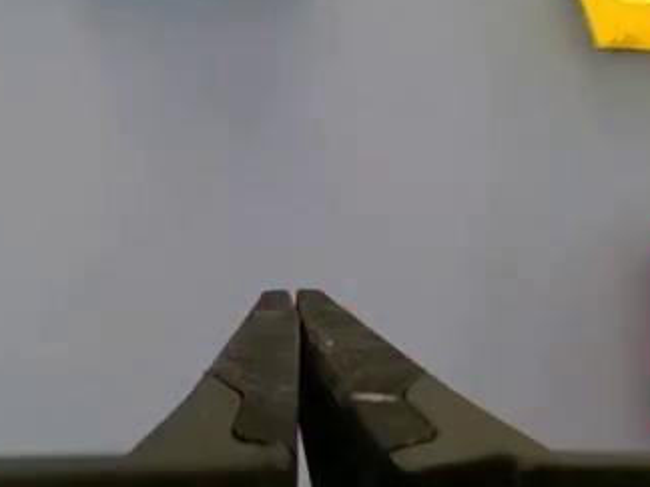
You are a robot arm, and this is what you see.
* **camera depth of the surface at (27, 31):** 19.9 in
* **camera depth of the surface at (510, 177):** 18.3 in
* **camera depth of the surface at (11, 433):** 13.2 in
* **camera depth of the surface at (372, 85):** 19.8 in
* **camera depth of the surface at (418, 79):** 20.1 in
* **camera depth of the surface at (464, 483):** 1.9 in
